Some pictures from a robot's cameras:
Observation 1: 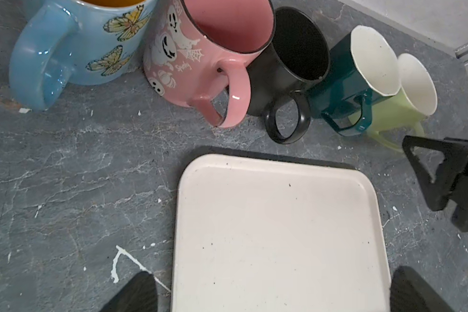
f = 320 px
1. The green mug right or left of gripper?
right
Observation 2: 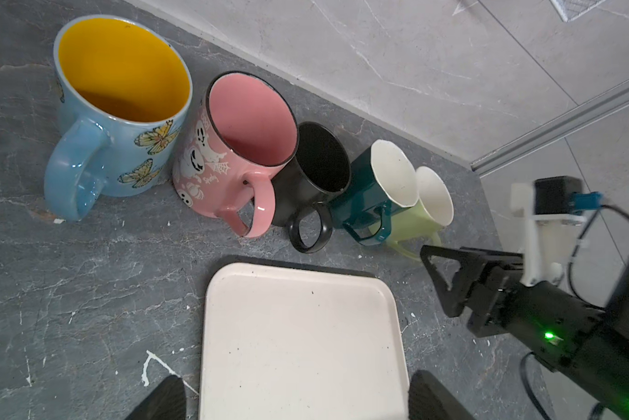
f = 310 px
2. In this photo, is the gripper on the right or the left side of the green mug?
left
